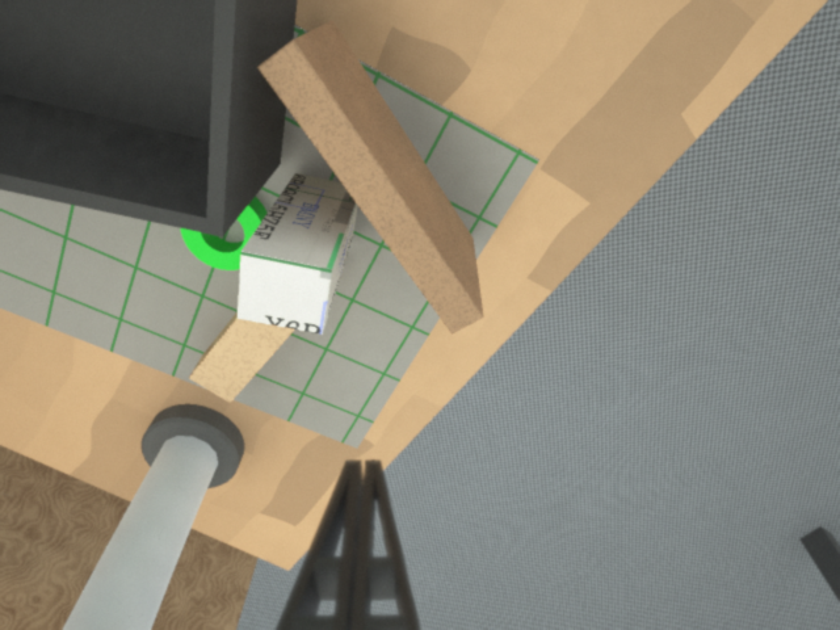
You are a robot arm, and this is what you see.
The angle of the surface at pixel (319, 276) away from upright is 89 degrees.
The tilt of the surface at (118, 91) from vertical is 90 degrees.
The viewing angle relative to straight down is 31 degrees.
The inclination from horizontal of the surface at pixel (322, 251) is 90 degrees.
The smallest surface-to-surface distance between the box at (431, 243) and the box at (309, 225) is 0.027 meters.
